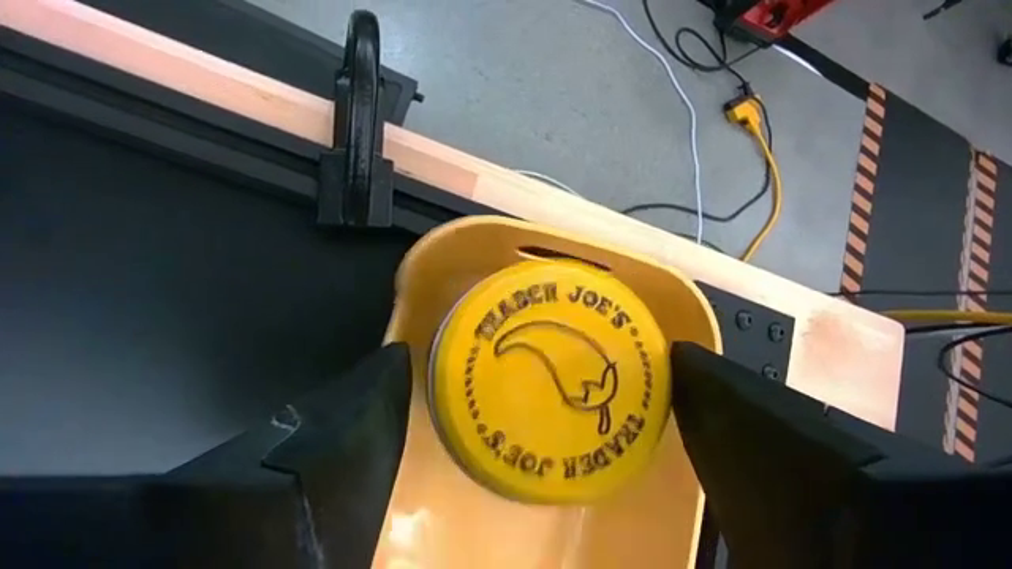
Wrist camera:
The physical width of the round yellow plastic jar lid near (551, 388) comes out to 48 millimeters.
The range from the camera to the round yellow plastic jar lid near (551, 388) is 101 millimeters.
